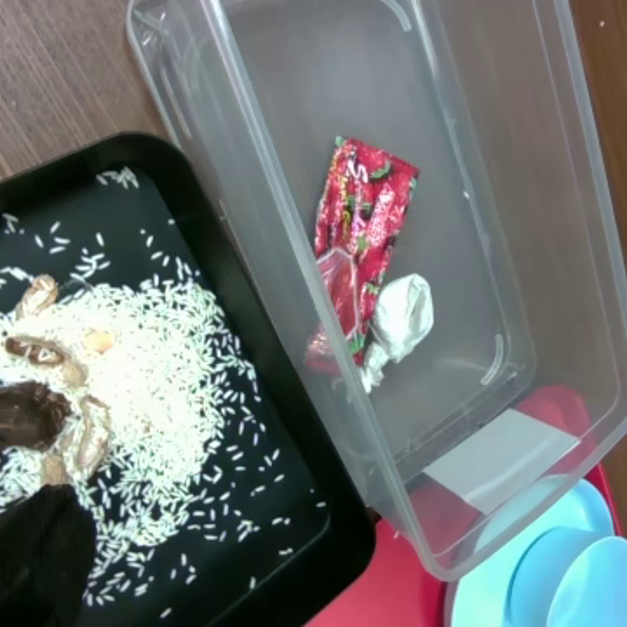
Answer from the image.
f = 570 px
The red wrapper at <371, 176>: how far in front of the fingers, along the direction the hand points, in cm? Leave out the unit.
26.4
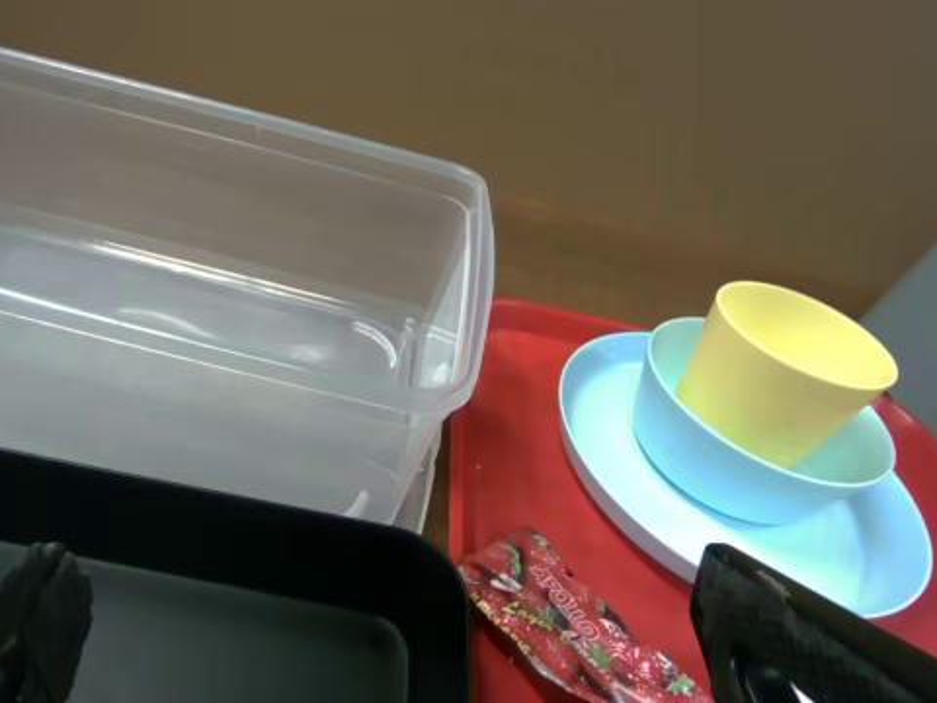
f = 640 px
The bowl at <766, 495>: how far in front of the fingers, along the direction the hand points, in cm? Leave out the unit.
15.6
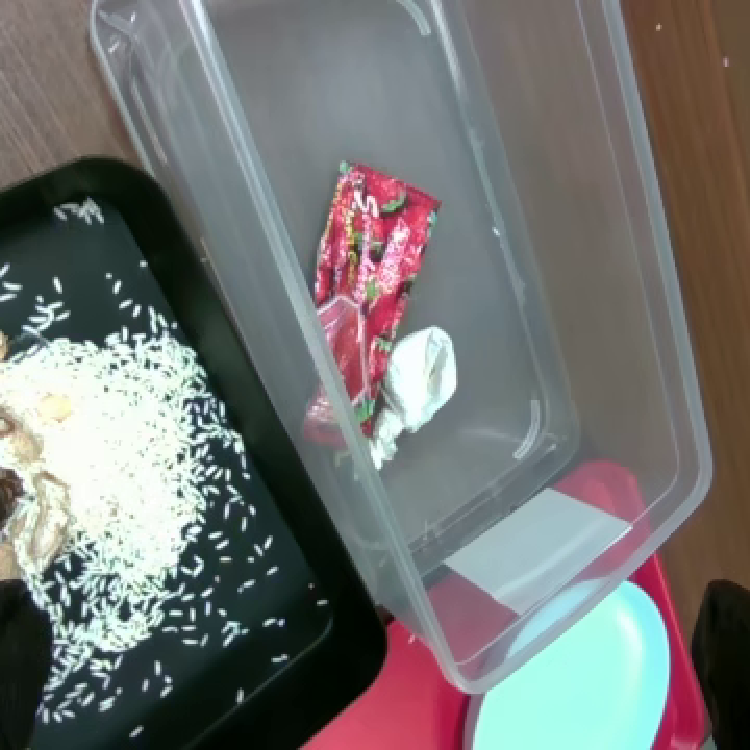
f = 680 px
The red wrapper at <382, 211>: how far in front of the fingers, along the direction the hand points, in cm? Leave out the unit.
26.4
